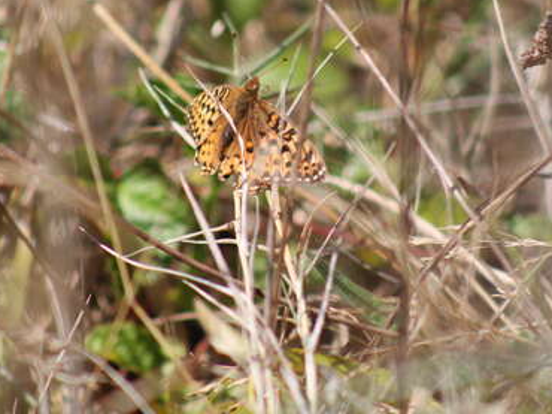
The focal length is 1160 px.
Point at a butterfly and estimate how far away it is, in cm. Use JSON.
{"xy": [254, 141], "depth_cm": 40.7}
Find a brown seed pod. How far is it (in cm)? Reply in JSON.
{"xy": [546, 41], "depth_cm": 34.1}
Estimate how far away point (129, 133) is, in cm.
48.8
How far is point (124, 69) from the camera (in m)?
0.544
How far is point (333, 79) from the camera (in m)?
0.511
